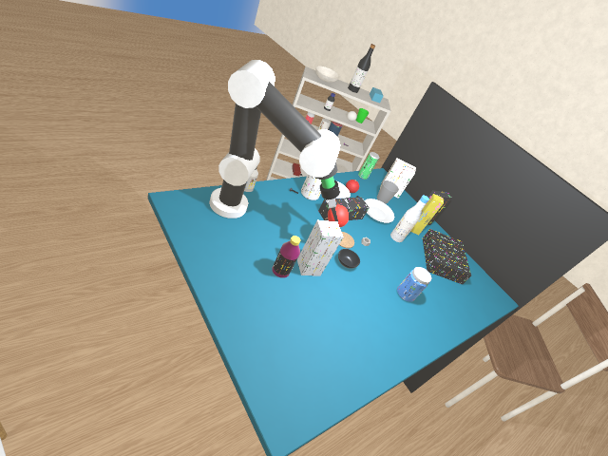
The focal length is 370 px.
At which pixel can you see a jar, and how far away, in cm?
[414,284], 129.8 cm

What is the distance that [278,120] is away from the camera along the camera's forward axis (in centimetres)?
107.7

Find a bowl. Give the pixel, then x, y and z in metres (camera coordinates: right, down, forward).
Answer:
(349,258), at (0.170, 0.117, 1.408)

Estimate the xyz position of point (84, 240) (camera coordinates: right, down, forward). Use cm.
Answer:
(-124.1, 7.2, 210.4)

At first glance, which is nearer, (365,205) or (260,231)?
(260,231)

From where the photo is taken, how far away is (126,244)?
85.96 inches

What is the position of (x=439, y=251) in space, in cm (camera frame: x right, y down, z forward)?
(56.0, 9.6, 154.3)

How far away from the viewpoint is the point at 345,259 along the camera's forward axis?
1.397 m

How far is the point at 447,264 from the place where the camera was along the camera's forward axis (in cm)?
149.8

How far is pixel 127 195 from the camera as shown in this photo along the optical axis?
2456 millimetres

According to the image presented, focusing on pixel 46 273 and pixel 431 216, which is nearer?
pixel 431 216

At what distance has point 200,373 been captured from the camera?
180.8 centimetres

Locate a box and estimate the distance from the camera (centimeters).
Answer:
(427, 213), 160.6 centimeters

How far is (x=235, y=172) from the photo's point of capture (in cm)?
122.2

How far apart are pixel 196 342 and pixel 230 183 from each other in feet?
3.383

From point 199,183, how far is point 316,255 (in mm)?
1819

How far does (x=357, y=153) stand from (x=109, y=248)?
1737mm

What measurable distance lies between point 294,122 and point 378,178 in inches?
37.45

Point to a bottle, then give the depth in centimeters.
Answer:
(287, 257), 116.9 centimeters

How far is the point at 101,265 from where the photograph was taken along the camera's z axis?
6.668 feet
